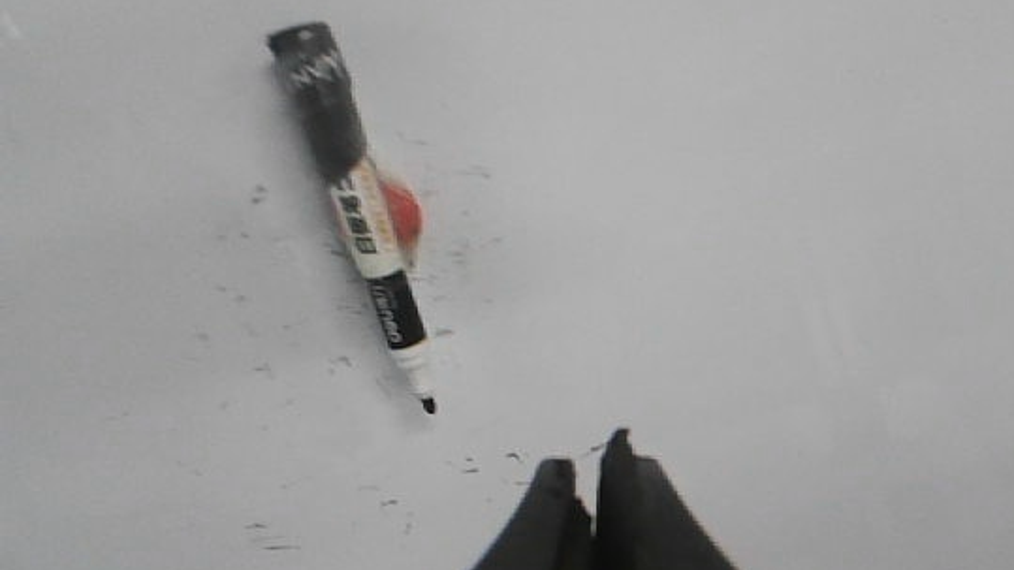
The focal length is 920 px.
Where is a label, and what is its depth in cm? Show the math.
Position in the image: (362, 209)
Endpoints: (349, 173), (383, 275)
Apparent span = √((383 − 349)² + (275 − 173)²) = 108 px
Actual span ≈ 3.6 cm
Depth = focal length × actual span / apparent span = 920 × 3.6 / 108 = 30.7 cm
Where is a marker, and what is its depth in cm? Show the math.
Position in the image: (311, 68)
Endpoints: (295, 27), (428, 364)
Apparent span = √((428 − 295)² + (364 − 27)²) = 362 px
Actual span ≈ 12.1 cm
Depth = focal length × actual span / apparent span = 920 × 12.1 / 362 = 30.8 cm
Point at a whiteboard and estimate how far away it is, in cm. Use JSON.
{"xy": [813, 196], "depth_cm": 36.0}
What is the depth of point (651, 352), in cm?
37.3
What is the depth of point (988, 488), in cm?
42.3
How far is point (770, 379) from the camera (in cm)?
38.6
